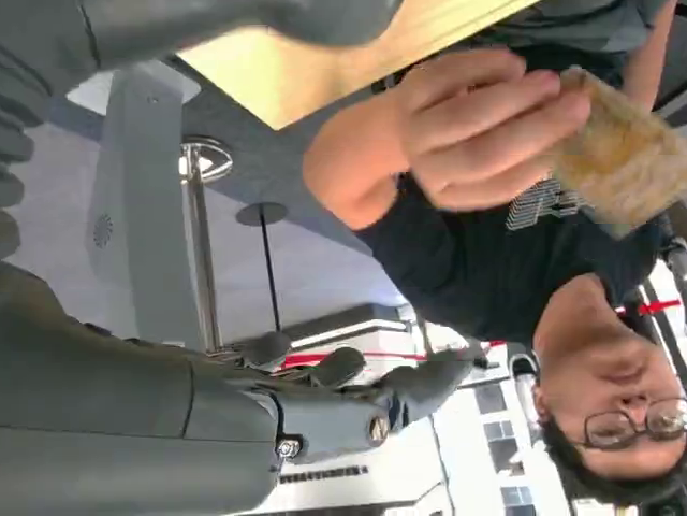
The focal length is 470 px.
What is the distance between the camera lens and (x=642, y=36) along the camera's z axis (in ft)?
2.31

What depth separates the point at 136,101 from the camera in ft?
4.47

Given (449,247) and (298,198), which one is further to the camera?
(298,198)

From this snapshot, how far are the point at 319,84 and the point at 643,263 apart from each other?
23.84 inches

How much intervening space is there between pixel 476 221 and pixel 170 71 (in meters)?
1.16

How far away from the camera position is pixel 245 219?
2573mm

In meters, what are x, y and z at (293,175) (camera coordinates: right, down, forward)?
(-0.243, -0.396, 2.242)

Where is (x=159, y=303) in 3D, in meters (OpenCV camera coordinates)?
(-0.490, 0.122, 1.217)

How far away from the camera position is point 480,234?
68.9cm

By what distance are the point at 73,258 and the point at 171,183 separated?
182.2 cm

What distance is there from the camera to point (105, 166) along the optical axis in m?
1.32

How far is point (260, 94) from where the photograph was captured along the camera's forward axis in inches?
19.62

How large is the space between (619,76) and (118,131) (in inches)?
48.28

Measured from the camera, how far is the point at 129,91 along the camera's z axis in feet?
4.43

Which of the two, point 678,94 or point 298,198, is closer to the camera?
point 678,94

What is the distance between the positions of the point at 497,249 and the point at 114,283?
3.273 feet

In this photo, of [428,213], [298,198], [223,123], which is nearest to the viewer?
[428,213]

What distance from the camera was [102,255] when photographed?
1260 millimetres

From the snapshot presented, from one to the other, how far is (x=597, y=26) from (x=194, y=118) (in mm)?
1408

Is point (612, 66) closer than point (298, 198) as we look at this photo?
Yes

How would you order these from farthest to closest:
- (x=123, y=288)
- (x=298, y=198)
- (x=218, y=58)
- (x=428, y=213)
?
(x=298, y=198)
(x=123, y=288)
(x=428, y=213)
(x=218, y=58)

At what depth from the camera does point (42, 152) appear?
1792mm

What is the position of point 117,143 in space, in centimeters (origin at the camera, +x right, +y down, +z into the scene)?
(-64.3, -32.5, 129.7)
